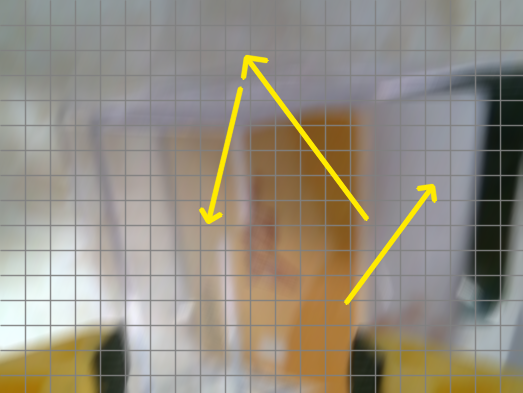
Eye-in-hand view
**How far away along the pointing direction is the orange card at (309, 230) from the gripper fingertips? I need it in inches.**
1.1

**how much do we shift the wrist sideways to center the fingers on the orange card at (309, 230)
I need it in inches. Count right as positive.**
+0.7

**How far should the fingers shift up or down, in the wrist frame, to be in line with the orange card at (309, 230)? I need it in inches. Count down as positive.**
-0.5

